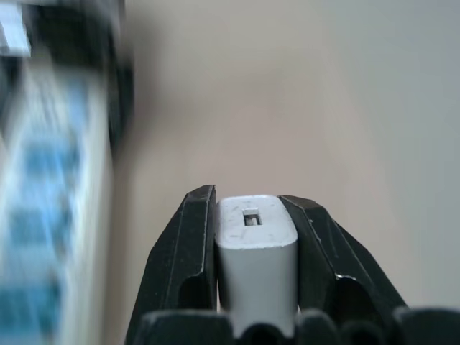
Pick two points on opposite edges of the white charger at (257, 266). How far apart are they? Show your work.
Physical span ≈ 2.0 cm
Endpoints: (218, 266), (297, 266)
Span in the image = 297 − 218 = 79 px
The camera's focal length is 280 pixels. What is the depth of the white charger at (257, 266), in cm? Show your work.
Distance from the camera = focal length × physical span ÷ span in the image = 280 × 2.0 ÷ 79 = 7.1 cm
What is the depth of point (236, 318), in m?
0.08
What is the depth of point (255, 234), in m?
0.07
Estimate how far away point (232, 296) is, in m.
0.07
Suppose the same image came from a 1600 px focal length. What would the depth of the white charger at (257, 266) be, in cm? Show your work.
Distance from the camera = focal length × physical span ÷ span in the image = 1600 × 2.0 ÷ 79 = 40.5 cm
